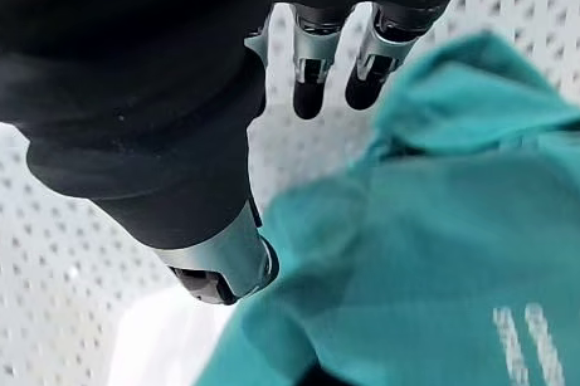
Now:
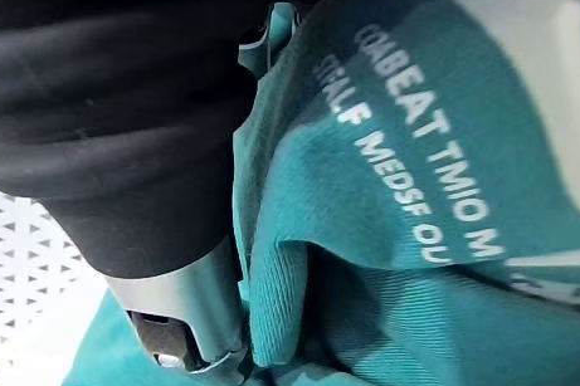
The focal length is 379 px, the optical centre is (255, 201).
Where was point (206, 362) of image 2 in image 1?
on the gripper
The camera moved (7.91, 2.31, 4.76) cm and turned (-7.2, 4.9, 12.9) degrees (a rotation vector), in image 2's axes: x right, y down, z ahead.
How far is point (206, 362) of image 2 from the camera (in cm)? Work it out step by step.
Match in image 1: it moves with the camera, so can't triangulate
Estimated depth ≈ 8.2 cm
